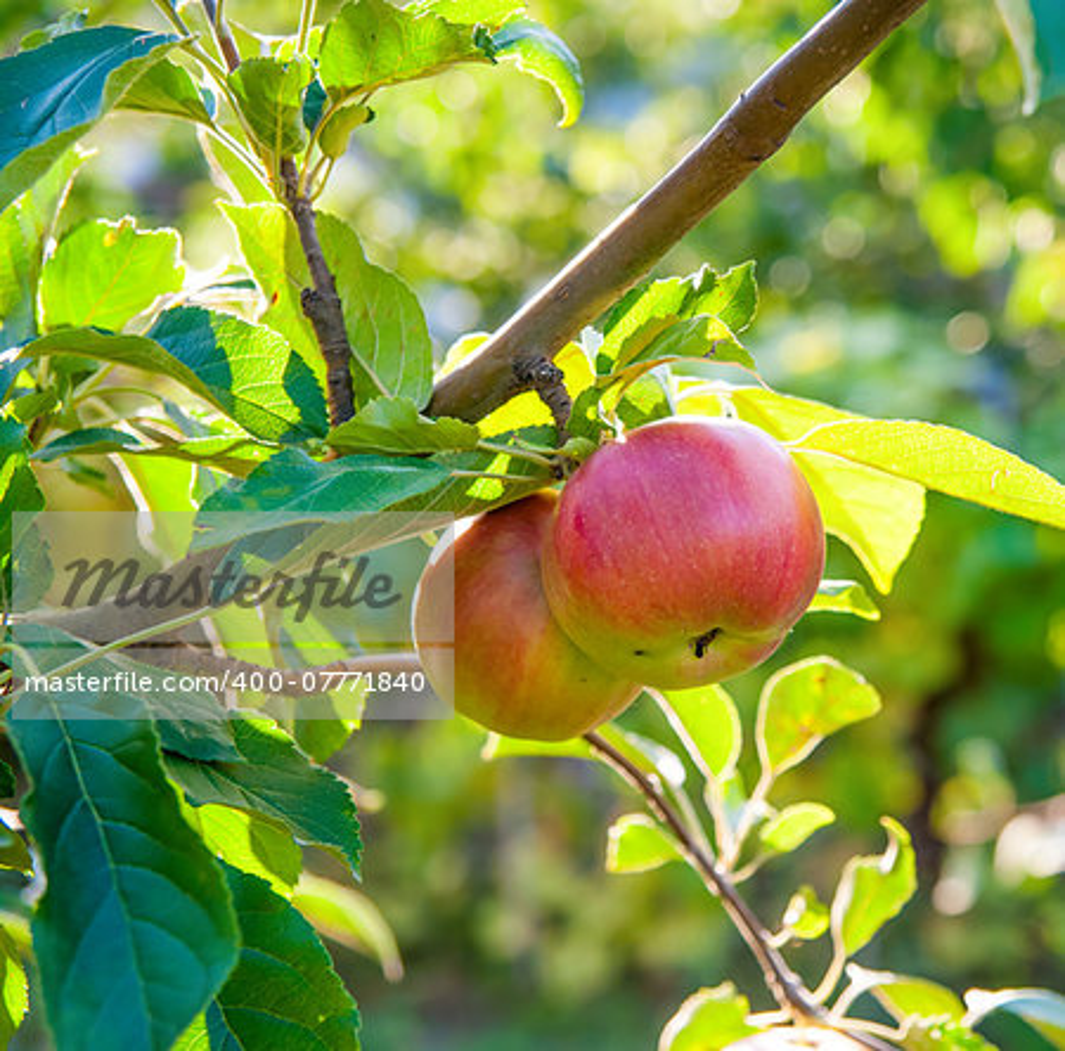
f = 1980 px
true length of the green leaf @ [214, 368]	7.7 centimetres
the larger red apple @ [685, 552] measured width	7.0 centimetres
